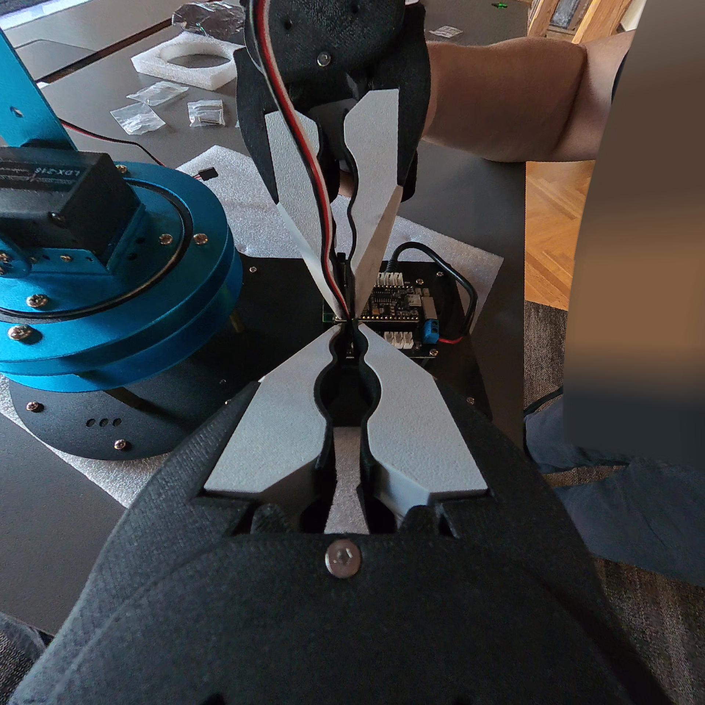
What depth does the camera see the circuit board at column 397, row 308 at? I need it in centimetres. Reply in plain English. From where the picture was taken, the circuit board at column 397, row 308 is about 17.3 cm away.
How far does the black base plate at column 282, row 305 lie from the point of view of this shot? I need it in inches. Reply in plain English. In this image, the depth of the black base plate at column 282, row 305 is roughly 8.1 in.
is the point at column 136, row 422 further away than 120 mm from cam Yes.
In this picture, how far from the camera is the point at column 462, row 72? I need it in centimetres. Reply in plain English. The distance from the camera to the point at column 462, row 72 is 23.4 cm.
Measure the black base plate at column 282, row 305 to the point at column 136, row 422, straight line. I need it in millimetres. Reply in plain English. The distance separating the black base plate at column 282, row 305 and the point at column 136, row 422 is roughly 108 mm.
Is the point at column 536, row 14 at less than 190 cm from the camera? No.
